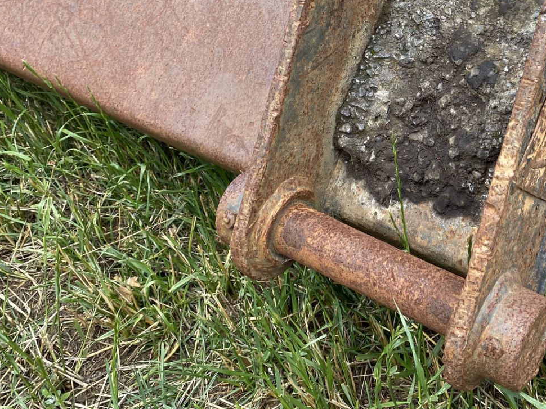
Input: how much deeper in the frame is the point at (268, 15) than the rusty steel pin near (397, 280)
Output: Relative to the rusty steel pin near (397, 280), the point at (268, 15) is further back by 0.262 meters.
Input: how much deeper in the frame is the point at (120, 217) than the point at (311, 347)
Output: Relative to the point at (311, 347), the point at (120, 217) is further back by 0.201 meters.
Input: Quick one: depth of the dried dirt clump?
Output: From where the picture was taken, the dried dirt clump is about 1.031 meters away.
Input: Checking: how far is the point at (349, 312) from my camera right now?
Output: Measured from the camera, the point at (349, 312) is 1.066 meters away.
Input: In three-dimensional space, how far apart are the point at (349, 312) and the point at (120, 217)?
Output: The distance from the point at (349, 312) to the point at (120, 217) is 0.307 meters.
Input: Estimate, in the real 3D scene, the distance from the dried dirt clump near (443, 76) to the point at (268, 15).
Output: Straight-line distance, the dried dirt clump near (443, 76) to the point at (268, 15): 0.212 meters.
